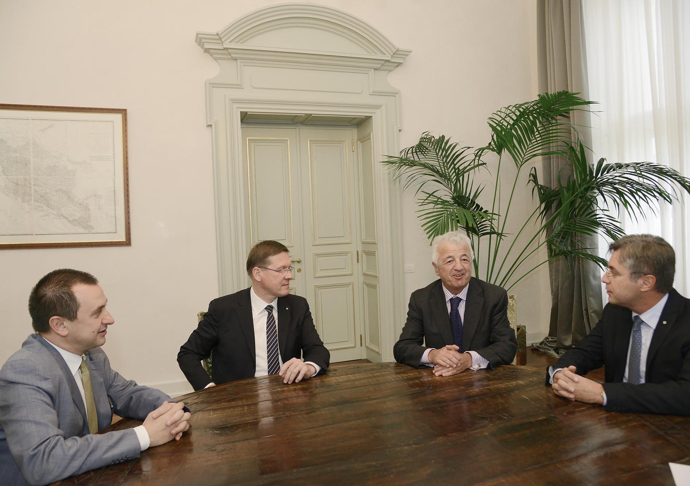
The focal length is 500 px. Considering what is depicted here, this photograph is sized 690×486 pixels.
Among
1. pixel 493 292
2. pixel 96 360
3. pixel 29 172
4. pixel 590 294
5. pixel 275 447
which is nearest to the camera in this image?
pixel 275 447

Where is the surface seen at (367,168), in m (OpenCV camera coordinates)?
(0.24, -0.80, 5.39)

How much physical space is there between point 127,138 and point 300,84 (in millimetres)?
1670

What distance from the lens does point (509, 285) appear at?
18.9ft

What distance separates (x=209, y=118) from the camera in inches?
180

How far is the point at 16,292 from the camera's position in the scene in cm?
416

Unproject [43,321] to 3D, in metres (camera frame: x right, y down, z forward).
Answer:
(-1.02, 0.26, 1.69)

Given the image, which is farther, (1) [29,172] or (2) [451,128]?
(2) [451,128]

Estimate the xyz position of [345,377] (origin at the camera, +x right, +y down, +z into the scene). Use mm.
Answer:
(3, 601, 2244)

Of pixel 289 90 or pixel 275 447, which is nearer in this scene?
pixel 275 447

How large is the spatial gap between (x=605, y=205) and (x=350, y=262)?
2664mm

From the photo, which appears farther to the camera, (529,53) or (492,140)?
(529,53)

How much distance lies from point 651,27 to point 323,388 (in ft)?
14.2

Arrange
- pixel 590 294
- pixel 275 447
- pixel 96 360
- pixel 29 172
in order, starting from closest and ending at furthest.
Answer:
pixel 275 447, pixel 96 360, pixel 29 172, pixel 590 294

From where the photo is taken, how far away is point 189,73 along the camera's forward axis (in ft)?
14.9

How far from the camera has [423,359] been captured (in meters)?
2.42

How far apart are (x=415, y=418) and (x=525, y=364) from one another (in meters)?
3.07

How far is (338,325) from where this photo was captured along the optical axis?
5.52 meters

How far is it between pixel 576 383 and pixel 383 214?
138 inches

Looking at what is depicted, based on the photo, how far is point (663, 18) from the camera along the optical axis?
13.7 ft

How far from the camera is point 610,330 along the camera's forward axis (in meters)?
2.17

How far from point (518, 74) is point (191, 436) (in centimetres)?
550

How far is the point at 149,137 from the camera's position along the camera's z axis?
14.6 ft
